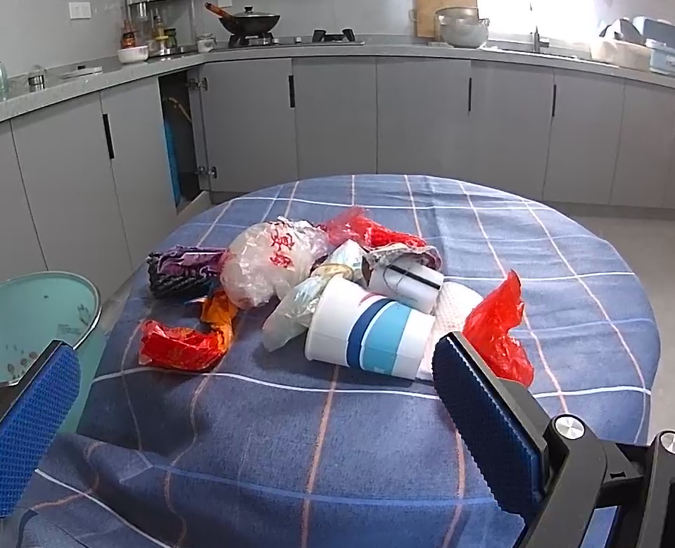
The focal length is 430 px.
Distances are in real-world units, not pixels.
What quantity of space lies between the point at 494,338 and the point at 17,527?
14.62 inches

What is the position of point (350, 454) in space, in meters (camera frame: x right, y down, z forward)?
(0.012, 0.116, 0.265)

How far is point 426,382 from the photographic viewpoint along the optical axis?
32.8 cm

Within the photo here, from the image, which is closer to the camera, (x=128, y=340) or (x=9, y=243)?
(x=128, y=340)

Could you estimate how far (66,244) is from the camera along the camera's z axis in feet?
3.414

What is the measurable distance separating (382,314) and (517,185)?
1.916 meters

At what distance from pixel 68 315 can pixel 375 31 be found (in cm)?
226.2

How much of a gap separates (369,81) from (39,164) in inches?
55.81

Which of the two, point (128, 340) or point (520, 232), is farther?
point (520, 232)

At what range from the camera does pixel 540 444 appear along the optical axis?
2.80 inches

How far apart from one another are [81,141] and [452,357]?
4.161 feet

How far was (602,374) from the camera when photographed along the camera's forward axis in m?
0.316

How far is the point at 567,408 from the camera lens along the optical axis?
0.290 m

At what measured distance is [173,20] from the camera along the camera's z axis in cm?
216.1

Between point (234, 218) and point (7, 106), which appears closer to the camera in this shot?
point (234, 218)

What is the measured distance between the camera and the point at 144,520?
0.823ft

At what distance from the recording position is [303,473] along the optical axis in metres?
0.253

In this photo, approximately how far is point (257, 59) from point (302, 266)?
5.659 ft

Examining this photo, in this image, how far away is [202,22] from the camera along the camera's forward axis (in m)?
2.180

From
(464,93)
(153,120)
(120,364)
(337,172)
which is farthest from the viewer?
(337,172)

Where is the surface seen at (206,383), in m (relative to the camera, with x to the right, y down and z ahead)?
(-0.095, 0.084, 0.309)

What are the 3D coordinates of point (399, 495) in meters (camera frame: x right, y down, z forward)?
(0.043, 0.135, 0.239)

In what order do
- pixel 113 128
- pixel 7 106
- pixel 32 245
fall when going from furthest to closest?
1. pixel 113 128
2. pixel 32 245
3. pixel 7 106
